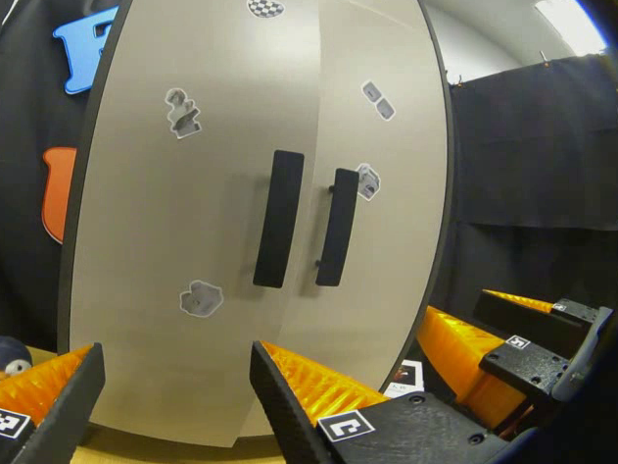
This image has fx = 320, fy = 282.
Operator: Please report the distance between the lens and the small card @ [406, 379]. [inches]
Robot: It's roughly 28.5in from the lens.
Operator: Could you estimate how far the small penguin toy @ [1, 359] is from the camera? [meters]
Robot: Estimated at 0.264m.
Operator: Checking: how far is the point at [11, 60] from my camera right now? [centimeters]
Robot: It's about 41.1cm away.
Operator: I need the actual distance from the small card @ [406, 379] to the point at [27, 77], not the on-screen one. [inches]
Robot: Somewhere around 53.2in.
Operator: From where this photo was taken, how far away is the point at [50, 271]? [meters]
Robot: The depth is 0.569m.
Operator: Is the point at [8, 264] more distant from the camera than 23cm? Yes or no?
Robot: yes
